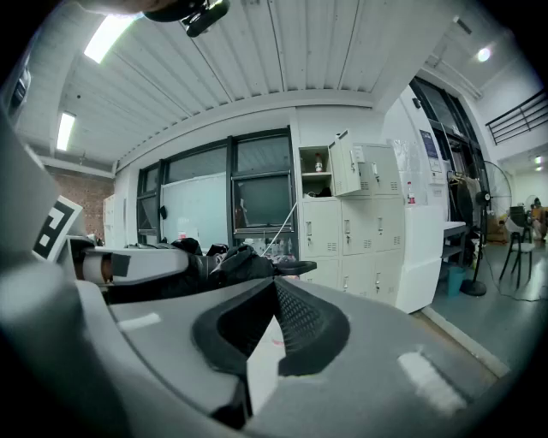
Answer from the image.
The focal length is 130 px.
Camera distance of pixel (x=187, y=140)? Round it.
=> From the viewpoint of this photo, pixel (x=187, y=140) is 5 feet away.
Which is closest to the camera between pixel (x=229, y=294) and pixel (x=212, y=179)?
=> When pixel (x=229, y=294) and pixel (x=212, y=179) are compared by distance to the camera, the closer is pixel (x=229, y=294).
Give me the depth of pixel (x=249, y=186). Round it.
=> Pixel (x=249, y=186) lies at roughly 6 feet from the camera.
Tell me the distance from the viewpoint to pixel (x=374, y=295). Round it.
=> The estimated depth of pixel (x=374, y=295) from the camera is 3 feet.
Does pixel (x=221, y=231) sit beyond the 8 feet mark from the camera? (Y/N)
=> N.
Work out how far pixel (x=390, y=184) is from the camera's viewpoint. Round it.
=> Looking through the camera, pixel (x=390, y=184) is about 3 feet away.
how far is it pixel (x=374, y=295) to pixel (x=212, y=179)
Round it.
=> The segment joining pixel (x=374, y=295) and pixel (x=212, y=179) has a length of 8 feet.
